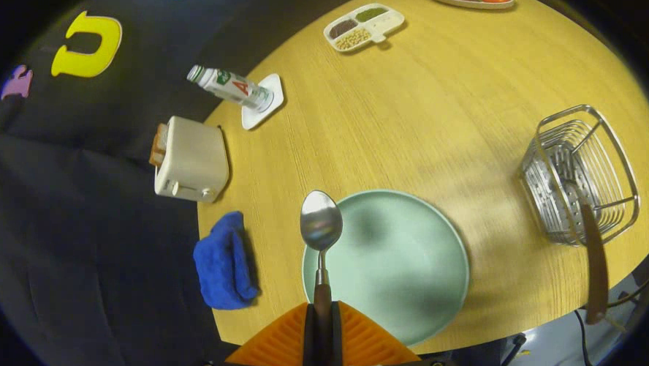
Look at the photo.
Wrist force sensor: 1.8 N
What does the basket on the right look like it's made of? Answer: It seems to be made of metal wire.
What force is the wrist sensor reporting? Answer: The wrist sensor is reporting 1.8 N.
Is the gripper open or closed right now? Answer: Closed around a spoon's handle
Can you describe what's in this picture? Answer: A spoon is held over a pale green plate on a wooden-looking table, with a toaster, a blue cloth, a bottle, a divided dish and a wire basket around it.
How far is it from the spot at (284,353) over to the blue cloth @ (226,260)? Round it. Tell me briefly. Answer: 32 centimetres or so.
